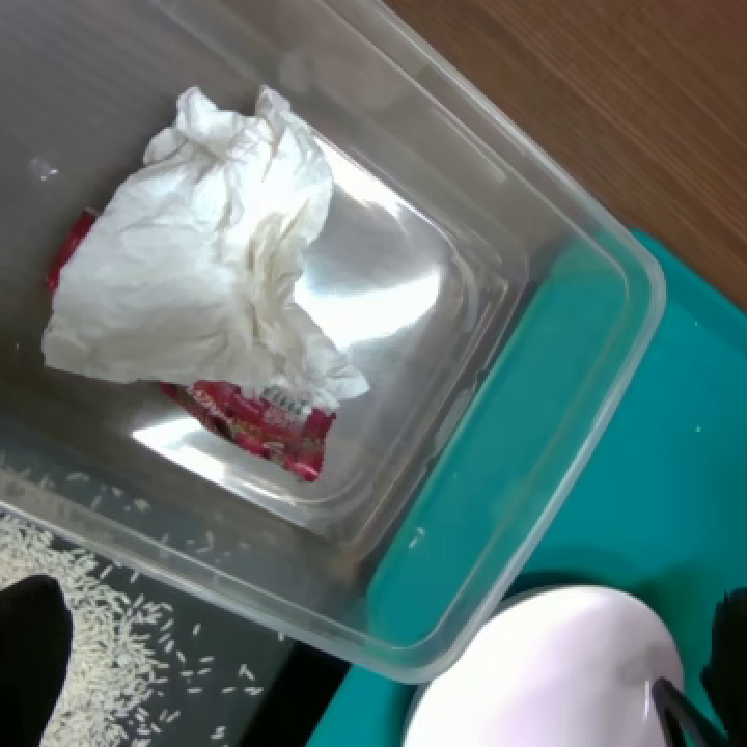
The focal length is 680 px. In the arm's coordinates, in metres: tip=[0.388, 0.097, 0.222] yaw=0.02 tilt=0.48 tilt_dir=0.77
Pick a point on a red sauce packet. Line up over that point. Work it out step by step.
Red sauce packet: pixel (279, 428)
Spot straight below the gripper: (228, 399)
Offset right in the picture ≈ 0.020 m
Offset up in the picture ≈ -0.013 m
Picture right, in the arm's axes = (cos(yaw), sin(yaw)) = (cos(0.02), sin(0.02)) = (1.000, 0.020)
Picture up, in the arm's axes = (-sin(yaw), cos(yaw)) = (-0.020, 1.000)
Move = offset right × picture right + offset up × picture up = 0.020 × (1.000, 0.020) + (-0.013) × (-0.020, 1.000) = (0.020, -0.013) m
Target = tip + move = (0.388, 0.097) + (0.020, -0.013) = (0.408, 0.084) m
Distance to move = √(0.020² + (-0.013)²) = 0.024 m
Lined up before the move (within 0.02 m)? 0.024 ≥ 0.02, so no
